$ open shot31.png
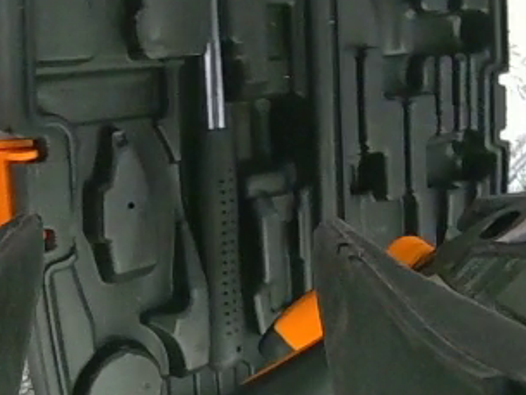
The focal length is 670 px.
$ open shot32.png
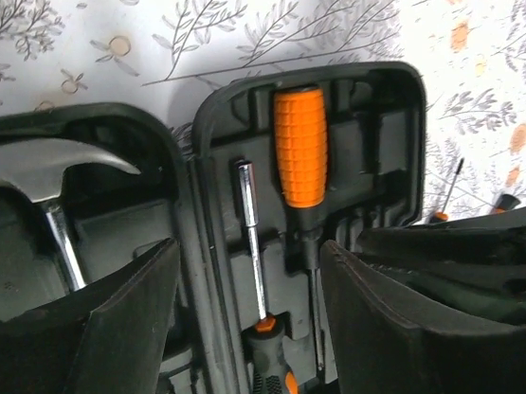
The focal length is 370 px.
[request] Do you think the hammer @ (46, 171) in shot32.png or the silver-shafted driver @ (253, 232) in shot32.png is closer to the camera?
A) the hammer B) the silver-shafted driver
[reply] A
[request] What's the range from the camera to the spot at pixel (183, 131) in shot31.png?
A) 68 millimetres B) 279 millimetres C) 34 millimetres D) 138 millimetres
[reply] B
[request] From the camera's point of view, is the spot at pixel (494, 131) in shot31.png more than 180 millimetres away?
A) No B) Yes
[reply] B
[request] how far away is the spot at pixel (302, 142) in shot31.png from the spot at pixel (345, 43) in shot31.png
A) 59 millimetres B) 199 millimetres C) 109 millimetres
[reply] A
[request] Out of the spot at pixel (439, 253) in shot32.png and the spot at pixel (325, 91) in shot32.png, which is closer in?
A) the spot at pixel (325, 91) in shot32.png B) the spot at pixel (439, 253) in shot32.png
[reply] B
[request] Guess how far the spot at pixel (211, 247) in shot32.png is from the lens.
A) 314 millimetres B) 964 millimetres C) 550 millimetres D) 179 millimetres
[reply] D
